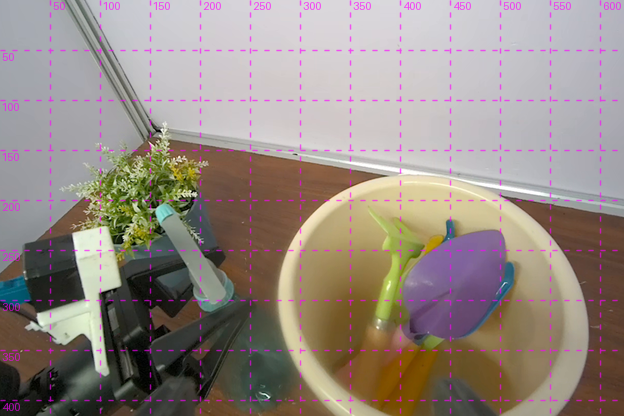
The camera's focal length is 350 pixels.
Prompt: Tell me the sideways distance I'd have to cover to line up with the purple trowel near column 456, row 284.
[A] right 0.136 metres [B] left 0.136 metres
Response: [A]

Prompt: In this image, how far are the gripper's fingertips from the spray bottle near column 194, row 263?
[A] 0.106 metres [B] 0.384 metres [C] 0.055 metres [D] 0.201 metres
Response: [D]

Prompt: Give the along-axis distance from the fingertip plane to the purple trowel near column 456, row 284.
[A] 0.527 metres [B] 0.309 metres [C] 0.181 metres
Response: [C]

